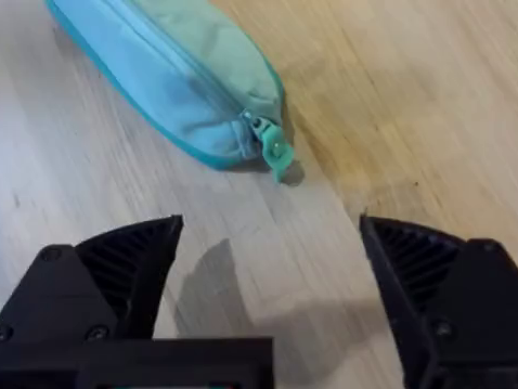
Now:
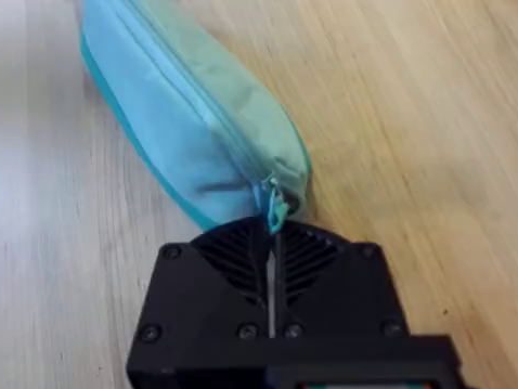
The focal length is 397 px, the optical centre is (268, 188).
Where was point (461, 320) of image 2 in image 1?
[429, 188]
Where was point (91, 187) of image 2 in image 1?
[93, 137]
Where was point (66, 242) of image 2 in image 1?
[86, 188]
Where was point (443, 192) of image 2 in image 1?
[405, 84]
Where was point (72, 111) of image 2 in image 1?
[52, 67]
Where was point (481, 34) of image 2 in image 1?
out of view
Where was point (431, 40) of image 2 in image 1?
out of view
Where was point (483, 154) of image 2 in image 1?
[436, 43]
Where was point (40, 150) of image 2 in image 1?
[34, 110]
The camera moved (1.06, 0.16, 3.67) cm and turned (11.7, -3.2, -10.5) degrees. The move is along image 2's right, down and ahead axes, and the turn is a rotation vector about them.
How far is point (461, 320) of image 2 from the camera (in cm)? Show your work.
Match in image 1: (429, 188)
Lens distortion: small
Without the rotation = (429, 188) rotated by (-11.7, 3.2, 10.5) degrees = (450, 304)
Disparity in y = 304 - 320 = -16 px
Pixels from centre = 304 - 188 = 116 px
Depth = (focal length × move down - pixels from centre × move ahead) / disparity = (397 × 0.16 - 116 × 3.67) / (-16) = (63.52 - 425.72) / (-16) = -362.2 / (-16) = 22.6 cm
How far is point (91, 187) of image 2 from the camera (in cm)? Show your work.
Match in image 1: (93, 137)
Lens distortion: small
Without the rotation = (93, 137) rotated by (-11.7, 3.2, 10.5) degrees = (125, 190)
Disparity in x = 125 - 91 = 34 px
Pixels from centre = 125 - 268 = -143 px
Depth = (focal length × move right - pixels from centre × move ahead) / disparity = (397 × 1.06 - (-143) × 3.67) / 34 = (420.82 - (-524.81)) / 34 = 945.63 / 34 = 27.8 cm
